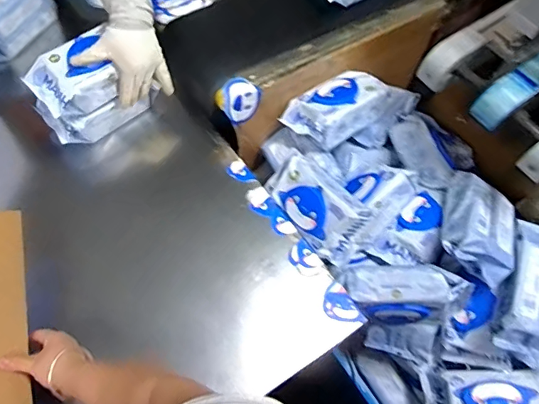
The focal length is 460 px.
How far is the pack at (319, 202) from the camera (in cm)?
81.4
